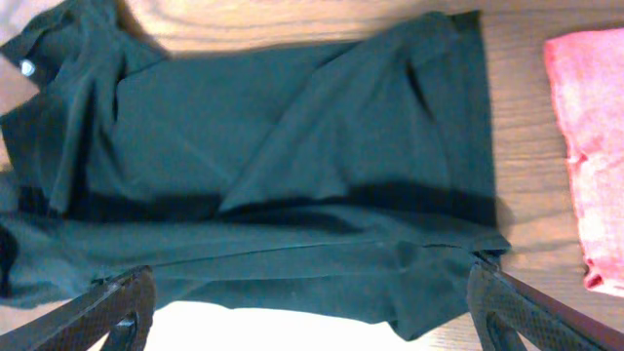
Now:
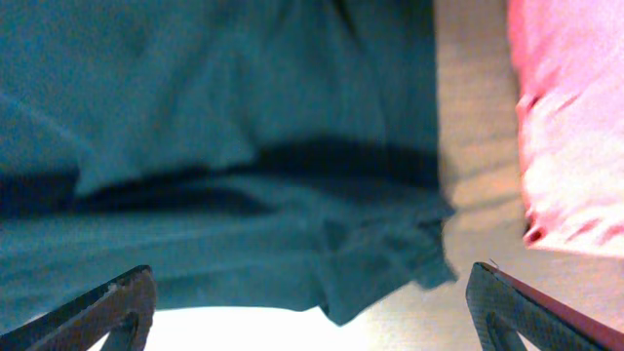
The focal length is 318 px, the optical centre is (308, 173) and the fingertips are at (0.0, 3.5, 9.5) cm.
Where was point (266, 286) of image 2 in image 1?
[347, 298]
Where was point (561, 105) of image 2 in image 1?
[606, 165]
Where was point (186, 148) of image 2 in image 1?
[298, 183]
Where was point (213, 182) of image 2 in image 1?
[315, 208]
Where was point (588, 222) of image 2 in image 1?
out of view
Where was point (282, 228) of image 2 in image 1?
[364, 246]
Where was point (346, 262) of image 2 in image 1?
[414, 282]
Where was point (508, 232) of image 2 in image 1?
[568, 275]
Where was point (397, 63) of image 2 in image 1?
[459, 128]
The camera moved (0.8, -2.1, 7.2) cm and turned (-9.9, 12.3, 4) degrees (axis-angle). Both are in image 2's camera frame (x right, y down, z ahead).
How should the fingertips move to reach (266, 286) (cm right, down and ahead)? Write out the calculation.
Match in image 1: (347, 298)
Lens distortion: small
With the camera's turn undone = (347, 298) rotated by (9.9, -12.3, -4) degrees = (284, 237)
Disparity in y = 237 − 286 = -49 px
Pixels from centre = 237 − 173 = 64 px
Depth = (focal length × move down − pixels from centre × move ahead) / disparity = (318 × (-2.1) − 64 × 7.2) / (-49) = (-667.8 − 460.8) / (-49) = -1128.6 / (-49) = 23.0 cm
Right of the camera = (x − centre x) × depth / focal length = (266 − 308) × 23.0 / 318 = -3.0 cm
Down from the camera = (y − centre y) × depth / focal length = (286 − 173) × 23.0 / 318 = 8.2 cm
Offset = (right, down, depth) − fingertips = (-3.0, 8.2, 23.0) − (0.0, 3.5, 9.5) = (-3.0, 4.7, 13.5) cm
Would the fingertips close on that exact spot? no
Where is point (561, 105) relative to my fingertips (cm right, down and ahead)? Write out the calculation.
Match in image 1: (606, 165)
Lens distortion: small
With the camera's turn undone = (606, 165) rotated by (9.9, -12.3, -4) degrees = (500, 99)
Disparity in x = 500 − 561 = -61 px
Pixels from centre = 500 − 308 = 192 px
Depth = (focal length × move right − pixels from centre × move ahead) / disparity = (318 × 0.8 − 192 × 7.2) / (-61) = (254.4 − 1382.4) / (-61) = -1128 / (-61) = 18.5 cm
Right of the camera ≈ 14.9 cm
Down from the camera ≈ -4.0 cm
Offset = (right, down, depth) − fingertips = (14.9, -4.0, 18.5) − (0.0, 3.5, 9.5) = (14.9, -7.5, 9.0) cm
Would the fingertips close on that exact spot? no
